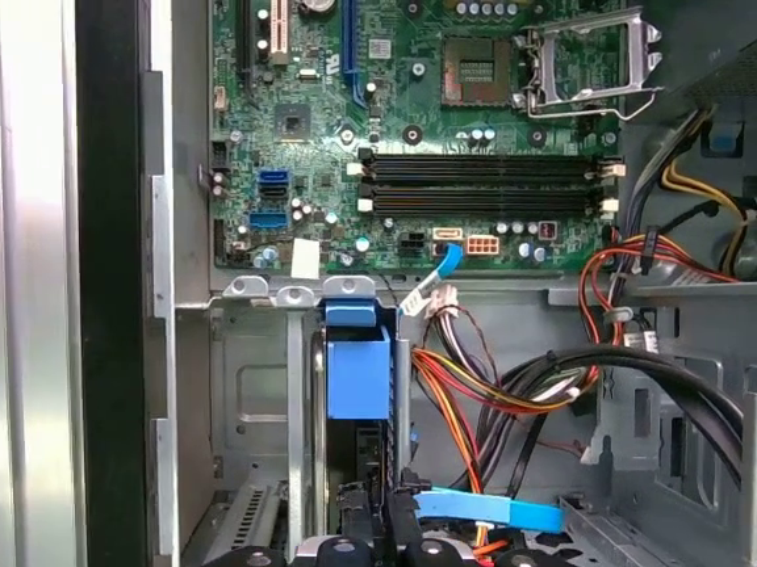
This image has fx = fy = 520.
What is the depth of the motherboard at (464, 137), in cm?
31.4
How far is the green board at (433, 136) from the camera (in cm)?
31.4
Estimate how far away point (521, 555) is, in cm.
11.1
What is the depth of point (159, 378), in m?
0.17
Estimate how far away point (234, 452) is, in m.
0.33
